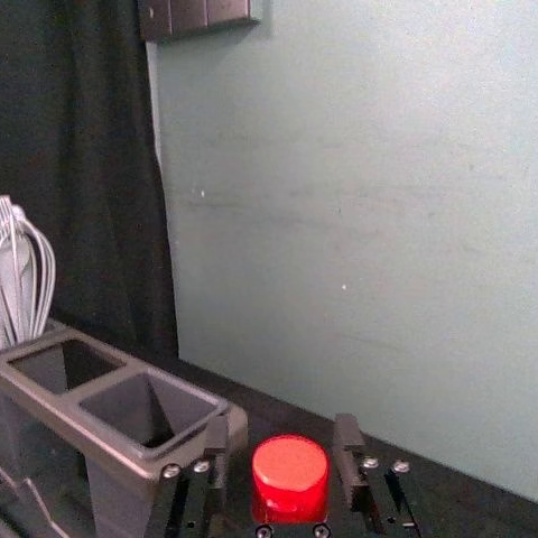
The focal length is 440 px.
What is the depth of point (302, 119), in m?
0.724
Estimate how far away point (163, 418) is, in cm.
24.7
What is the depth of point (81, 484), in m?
0.367
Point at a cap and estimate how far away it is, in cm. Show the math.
Pixel: (289, 478)
Endpoints: (252, 481), (328, 481)
Apparent span = 328 - 252 = 76 px
True span ≈ 2.8 cm
Distance = focal length · true span / apparent span = 440 · 2.8 / 76 = 16.2 cm
